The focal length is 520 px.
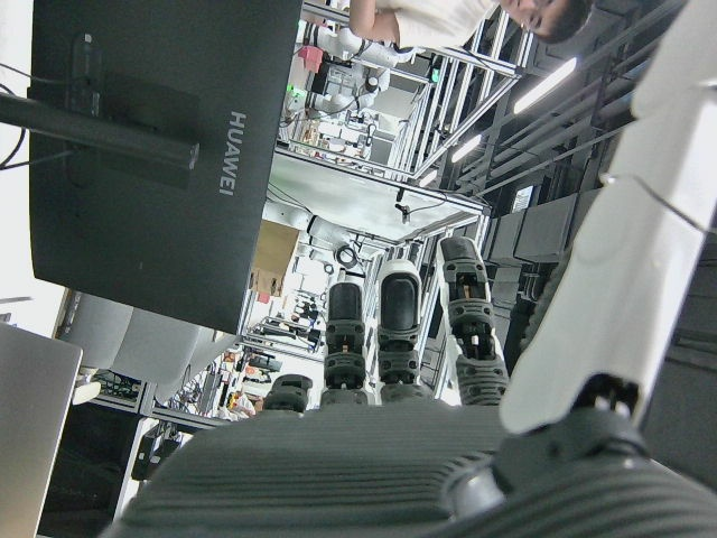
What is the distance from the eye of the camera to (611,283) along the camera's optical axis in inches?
4.48

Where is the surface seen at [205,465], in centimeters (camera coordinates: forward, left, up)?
(10.7, 3.2, -4.0)

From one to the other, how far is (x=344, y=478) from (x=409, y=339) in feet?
0.45

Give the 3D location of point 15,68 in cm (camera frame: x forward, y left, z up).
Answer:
(61.6, 41.2, 24.4)

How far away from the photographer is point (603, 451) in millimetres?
94

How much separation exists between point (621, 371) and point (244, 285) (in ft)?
2.17

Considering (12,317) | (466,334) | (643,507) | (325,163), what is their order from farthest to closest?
(325,163) → (12,317) → (466,334) → (643,507)

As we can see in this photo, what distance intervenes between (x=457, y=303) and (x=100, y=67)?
624 mm

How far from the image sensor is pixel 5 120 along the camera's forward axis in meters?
0.56

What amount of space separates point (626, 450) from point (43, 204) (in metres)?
0.80

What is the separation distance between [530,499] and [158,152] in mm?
587

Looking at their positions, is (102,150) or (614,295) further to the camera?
(102,150)

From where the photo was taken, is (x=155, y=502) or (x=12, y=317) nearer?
(x=155, y=502)

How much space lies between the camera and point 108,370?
2.05 metres

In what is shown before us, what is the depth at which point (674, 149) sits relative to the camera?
118 millimetres

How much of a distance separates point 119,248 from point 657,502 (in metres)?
0.75

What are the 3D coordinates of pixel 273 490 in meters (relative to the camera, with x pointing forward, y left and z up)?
(0.102, 0.017, -0.043)

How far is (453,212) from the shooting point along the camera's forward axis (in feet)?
8.03

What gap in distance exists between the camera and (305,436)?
0.381 feet

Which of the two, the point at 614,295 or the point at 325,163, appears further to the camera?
the point at 325,163

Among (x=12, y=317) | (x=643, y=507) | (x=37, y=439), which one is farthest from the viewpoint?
(x=12, y=317)

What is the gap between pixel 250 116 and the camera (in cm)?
64.6

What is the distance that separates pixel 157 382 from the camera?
6.285 ft
